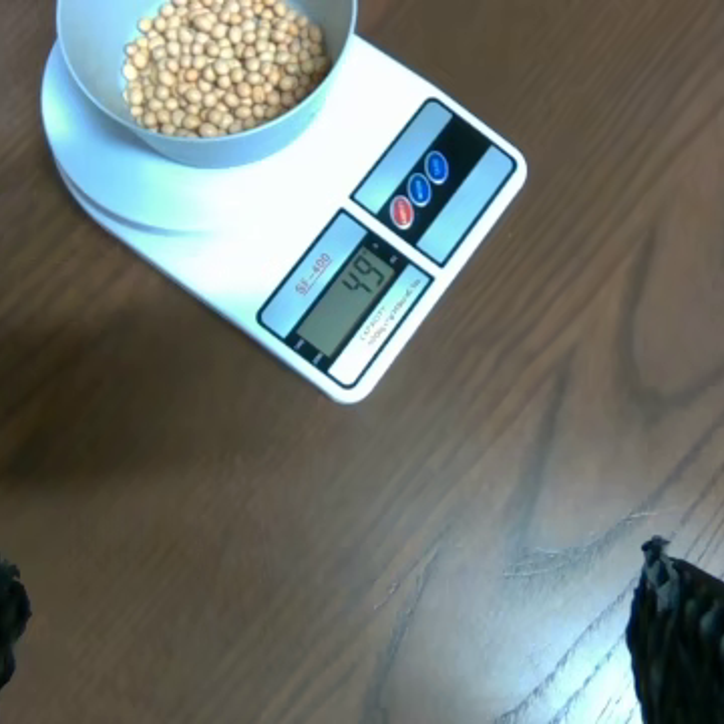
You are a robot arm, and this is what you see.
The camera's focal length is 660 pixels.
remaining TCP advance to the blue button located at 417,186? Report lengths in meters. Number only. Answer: 0.247
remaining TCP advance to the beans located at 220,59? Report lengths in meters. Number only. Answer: 0.245
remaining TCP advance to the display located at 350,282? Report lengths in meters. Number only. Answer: 0.218
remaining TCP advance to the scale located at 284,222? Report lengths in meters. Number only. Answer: 0.231
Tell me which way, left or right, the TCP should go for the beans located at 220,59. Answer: left
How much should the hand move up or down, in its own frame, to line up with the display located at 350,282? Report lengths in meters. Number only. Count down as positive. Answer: 0.028
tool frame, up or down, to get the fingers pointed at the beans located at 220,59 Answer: up
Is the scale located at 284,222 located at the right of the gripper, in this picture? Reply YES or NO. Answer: NO
